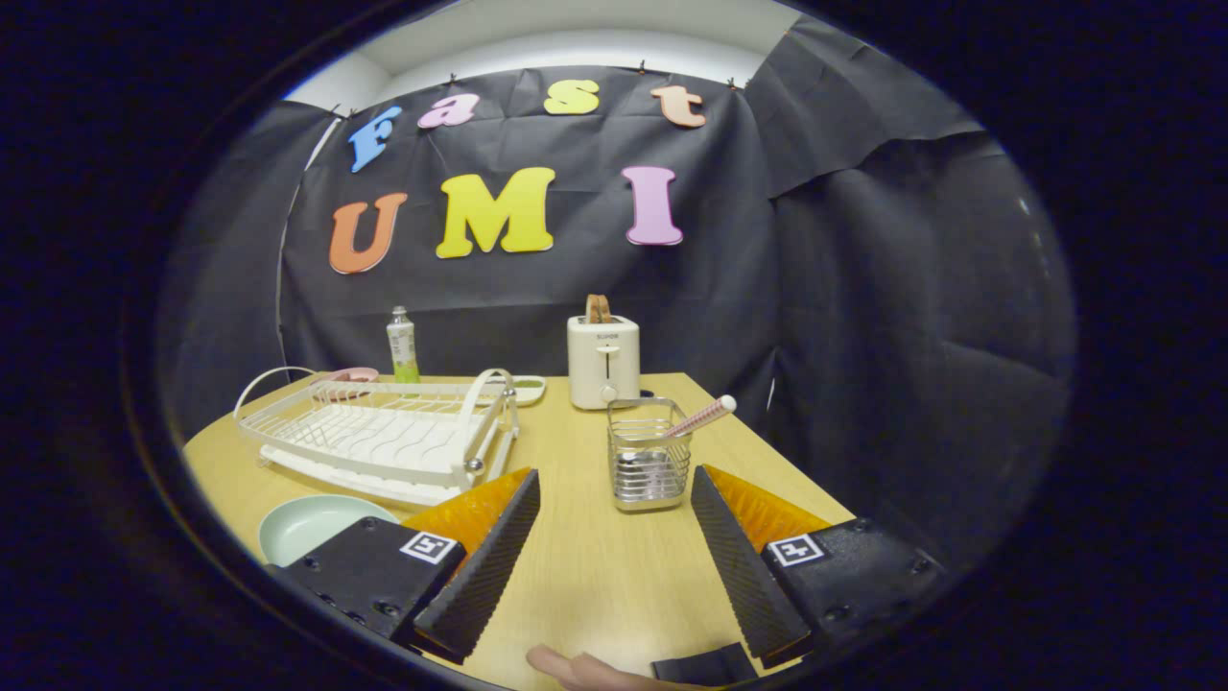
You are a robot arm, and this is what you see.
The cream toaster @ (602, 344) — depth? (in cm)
Measured from the camera, the cream toaster @ (602, 344) is 49.3 centimetres away.

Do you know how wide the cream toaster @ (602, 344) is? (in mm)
The cream toaster @ (602, 344) has a width of 118 millimetres.

